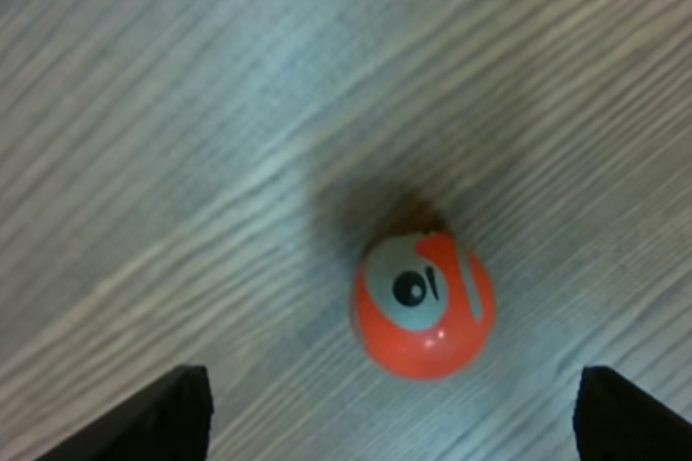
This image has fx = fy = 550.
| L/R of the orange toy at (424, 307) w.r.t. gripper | Right. |
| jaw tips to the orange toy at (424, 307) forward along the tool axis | 92 millimetres. |
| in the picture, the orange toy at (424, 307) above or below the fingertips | Above. |
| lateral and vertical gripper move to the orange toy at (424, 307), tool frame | Right 14 millimetres; down 48 millimetres. |
